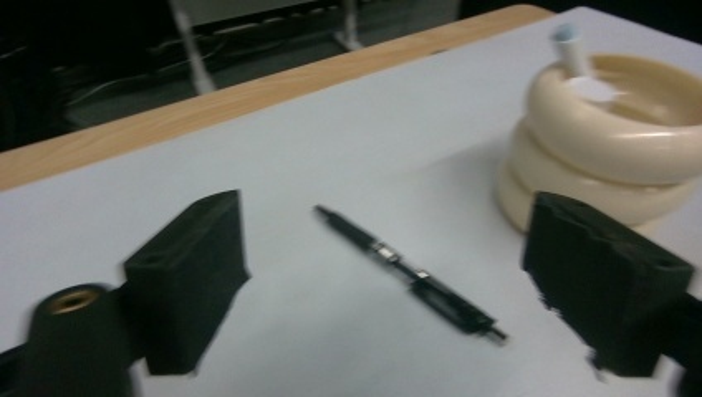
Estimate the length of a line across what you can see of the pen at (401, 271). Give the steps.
True size ≈ 14.4 cm
Edge pixels: (317, 213), (502, 342)
Apparent size = √((502 − 317)² + (342 − 213)²) = 226 px
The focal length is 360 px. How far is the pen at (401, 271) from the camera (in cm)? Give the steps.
Depth = focal length × true size ÷ apparent size = 360 × 14.4 ÷ 226 = 22.9 cm
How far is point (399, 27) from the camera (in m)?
2.038
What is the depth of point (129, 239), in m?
0.253
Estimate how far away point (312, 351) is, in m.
0.197
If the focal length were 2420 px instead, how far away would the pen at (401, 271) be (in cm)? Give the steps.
Depth = focal length × true size ÷ apparent size = 2420 × 14.4 ÷ 226 = 154.2 cm
